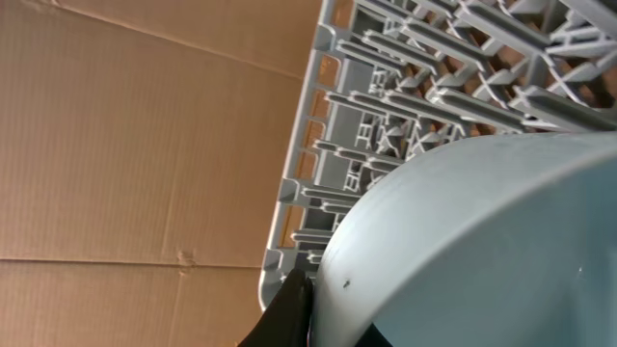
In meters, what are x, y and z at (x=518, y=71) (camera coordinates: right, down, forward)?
(0.150, -0.074, 0.224)

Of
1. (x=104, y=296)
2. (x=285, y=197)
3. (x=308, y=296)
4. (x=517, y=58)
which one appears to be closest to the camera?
(x=308, y=296)

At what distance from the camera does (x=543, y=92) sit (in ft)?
0.460

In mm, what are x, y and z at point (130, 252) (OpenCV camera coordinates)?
(-311, 135, 536)

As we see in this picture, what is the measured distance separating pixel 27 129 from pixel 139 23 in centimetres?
22.1

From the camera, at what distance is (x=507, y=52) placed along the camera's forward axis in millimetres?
244

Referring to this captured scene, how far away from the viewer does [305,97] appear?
1.240 ft

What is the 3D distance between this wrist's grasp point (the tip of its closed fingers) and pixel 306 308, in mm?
22

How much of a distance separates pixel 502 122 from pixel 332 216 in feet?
0.815

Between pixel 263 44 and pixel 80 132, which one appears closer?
pixel 80 132

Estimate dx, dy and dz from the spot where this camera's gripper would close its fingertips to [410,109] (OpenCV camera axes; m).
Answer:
(0.080, -0.085, 0.152)

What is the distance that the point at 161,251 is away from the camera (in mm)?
555

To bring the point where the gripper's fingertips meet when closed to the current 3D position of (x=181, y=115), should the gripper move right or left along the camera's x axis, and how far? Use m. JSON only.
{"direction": "left", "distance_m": 0.213}

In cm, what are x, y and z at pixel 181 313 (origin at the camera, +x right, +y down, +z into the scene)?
(-24.8, 26.9, 59.7)

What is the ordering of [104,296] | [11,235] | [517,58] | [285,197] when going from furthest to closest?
[104,296], [11,235], [285,197], [517,58]

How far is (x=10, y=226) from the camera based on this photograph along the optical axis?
46.3cm

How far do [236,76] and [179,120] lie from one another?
0.121 m

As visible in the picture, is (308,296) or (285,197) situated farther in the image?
(285,197)

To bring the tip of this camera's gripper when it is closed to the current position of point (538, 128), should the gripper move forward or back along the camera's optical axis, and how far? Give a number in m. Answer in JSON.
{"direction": "forward", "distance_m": 0.119}

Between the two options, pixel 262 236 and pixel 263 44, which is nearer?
pixel 263 44

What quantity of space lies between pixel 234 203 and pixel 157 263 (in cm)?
17.1

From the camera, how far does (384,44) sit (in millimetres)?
284

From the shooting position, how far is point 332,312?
0.067 meters

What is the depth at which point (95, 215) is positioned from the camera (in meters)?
0.502

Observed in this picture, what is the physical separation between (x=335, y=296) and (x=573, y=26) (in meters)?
0.237

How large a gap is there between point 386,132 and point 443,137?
0.075 m

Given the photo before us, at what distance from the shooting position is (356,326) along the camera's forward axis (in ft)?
0.192
